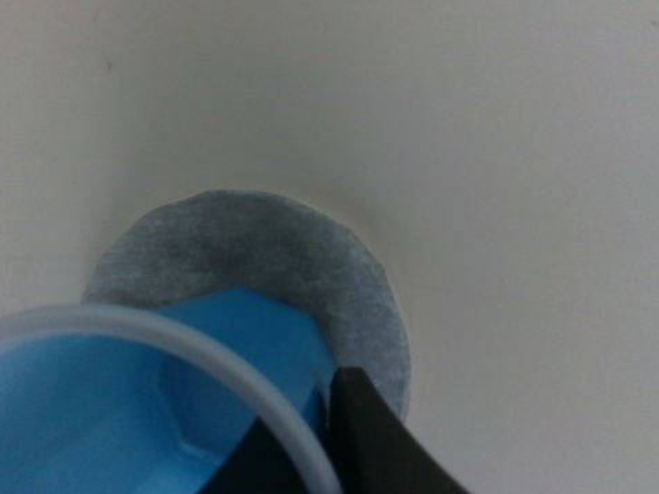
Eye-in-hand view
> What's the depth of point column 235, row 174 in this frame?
16.2 cm
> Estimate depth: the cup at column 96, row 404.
14.5 cm
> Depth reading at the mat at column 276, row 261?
15.8 cm
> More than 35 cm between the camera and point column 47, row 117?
no
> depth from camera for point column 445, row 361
16.1 cm
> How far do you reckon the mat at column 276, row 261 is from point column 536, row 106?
7.4 cm
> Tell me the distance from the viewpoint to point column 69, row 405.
14.2 cm
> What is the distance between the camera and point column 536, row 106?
15.4 cm
